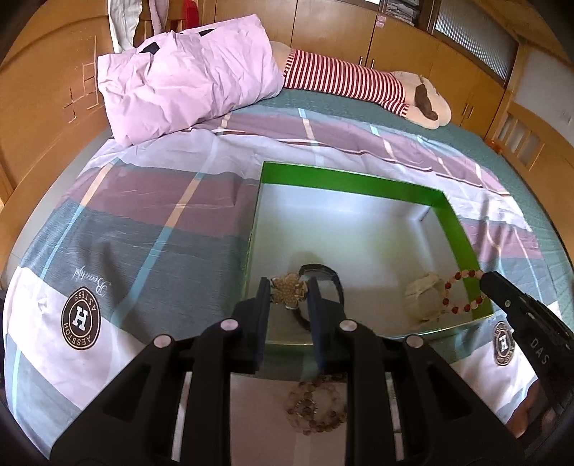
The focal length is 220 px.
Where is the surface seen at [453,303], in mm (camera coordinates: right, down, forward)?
(225, 101, 223)

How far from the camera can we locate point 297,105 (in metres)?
0.618

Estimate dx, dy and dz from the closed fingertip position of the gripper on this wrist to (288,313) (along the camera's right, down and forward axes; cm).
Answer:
(0.2, 5.2, 8.4)

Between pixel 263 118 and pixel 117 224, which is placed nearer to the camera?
pixel 117 224

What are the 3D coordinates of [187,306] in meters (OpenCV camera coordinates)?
(-0.106, 0.083, 0.208)

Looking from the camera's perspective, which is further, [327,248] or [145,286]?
[327,248]

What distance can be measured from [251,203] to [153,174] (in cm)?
19.9

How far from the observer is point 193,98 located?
41.1cm

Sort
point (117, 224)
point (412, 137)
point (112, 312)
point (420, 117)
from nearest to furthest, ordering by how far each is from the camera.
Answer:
point (112, 312), point (117, 224), point (412, 137), point (420, 117)

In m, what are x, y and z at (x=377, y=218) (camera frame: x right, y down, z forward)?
(0.140, -0.015, 0.320)

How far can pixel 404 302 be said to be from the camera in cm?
23.4

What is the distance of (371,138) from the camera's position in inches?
20.10

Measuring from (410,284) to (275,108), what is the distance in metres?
0.558

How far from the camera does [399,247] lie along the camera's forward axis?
29.3cm

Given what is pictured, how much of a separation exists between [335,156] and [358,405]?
43.7 centimetres

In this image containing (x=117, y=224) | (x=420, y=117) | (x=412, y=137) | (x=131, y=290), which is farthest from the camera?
(x=420, y=117)

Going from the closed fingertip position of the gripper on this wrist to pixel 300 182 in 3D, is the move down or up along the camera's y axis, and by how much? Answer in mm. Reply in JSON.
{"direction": "up", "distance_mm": 94}

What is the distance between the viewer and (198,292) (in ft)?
0.723

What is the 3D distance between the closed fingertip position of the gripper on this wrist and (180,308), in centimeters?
14.5

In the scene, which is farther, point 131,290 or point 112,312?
point 131,290

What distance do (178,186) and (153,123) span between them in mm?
207

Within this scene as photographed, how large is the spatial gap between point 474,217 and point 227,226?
0.519 metres

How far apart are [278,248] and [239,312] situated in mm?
178

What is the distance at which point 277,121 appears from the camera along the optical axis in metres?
0.506

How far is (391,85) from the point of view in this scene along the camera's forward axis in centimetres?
71.0

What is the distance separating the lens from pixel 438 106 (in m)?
0.692

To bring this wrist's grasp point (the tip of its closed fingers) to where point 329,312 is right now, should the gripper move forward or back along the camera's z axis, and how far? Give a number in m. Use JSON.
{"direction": "back", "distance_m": 0.041}
